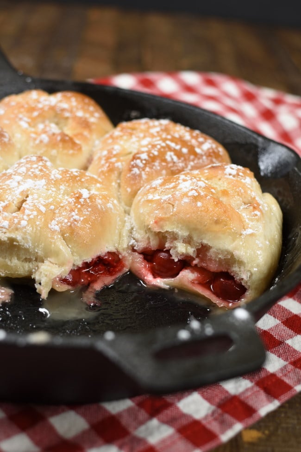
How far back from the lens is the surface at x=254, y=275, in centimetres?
41.0 cm.
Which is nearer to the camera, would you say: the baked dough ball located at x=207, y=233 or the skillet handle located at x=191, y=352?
The skillet handle.
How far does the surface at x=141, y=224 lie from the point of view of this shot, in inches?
17.0 in.
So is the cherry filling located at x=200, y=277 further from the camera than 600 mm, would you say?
Nope.
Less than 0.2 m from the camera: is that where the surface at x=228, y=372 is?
Nope.
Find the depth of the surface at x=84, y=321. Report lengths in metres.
0.402 m.
